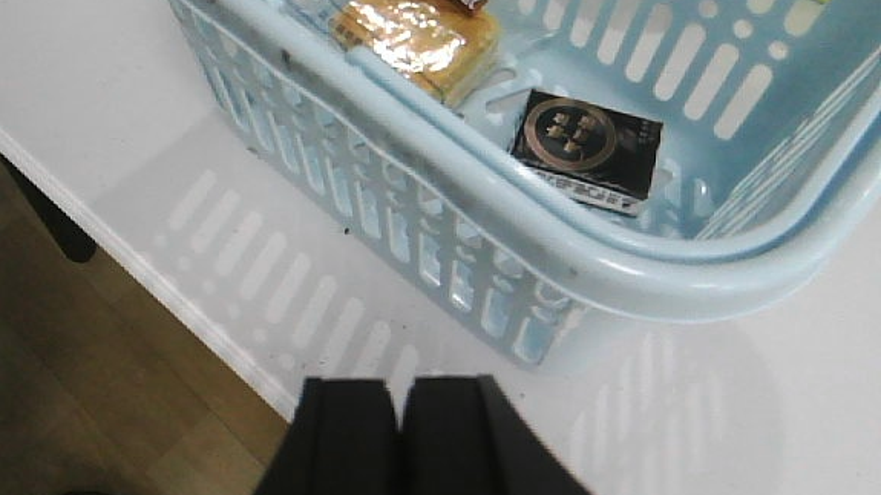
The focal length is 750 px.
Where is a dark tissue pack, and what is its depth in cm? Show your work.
Position in the image: (590, 149)
Edge pixels: (517, 133), (652, 171)
Size in pixels = √((652 − 517)² + (171 − 133)²) = 140 px
Real size ≈ 7.2 cm
Depth = focal length × real size / size in pixels = 750 × 7.2 / 140 = 38.6 cm
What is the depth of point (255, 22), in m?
0.24
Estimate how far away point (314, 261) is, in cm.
40.2
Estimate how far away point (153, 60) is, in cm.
46.7
